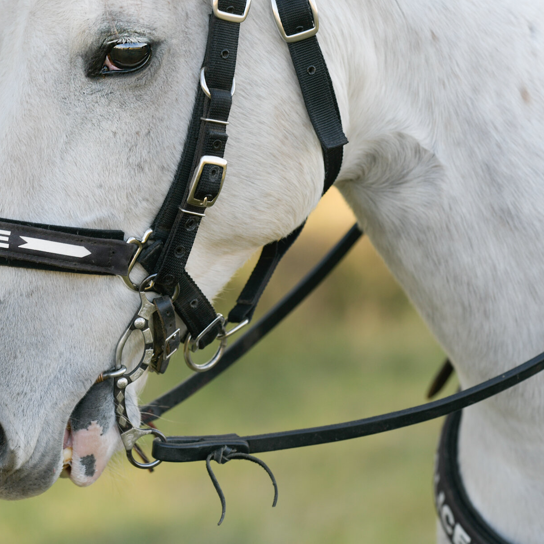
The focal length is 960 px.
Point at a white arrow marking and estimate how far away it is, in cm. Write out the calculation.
Pixel: (53, 247)
Opposite edges: (19, 244), (90, 252)
Size in the image = √((90 - 19)² + (252 - 244)²) = 71 px
Real size ≈ 5.3 cm
Depth = focal length × real size / size in the image = 960 × 5.3 / 71 = 71.7 cm
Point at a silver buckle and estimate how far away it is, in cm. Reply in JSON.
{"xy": [310, 4], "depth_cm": 74.1}
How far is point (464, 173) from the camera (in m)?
0.811
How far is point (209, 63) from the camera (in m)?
0.736
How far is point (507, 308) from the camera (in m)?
0.834
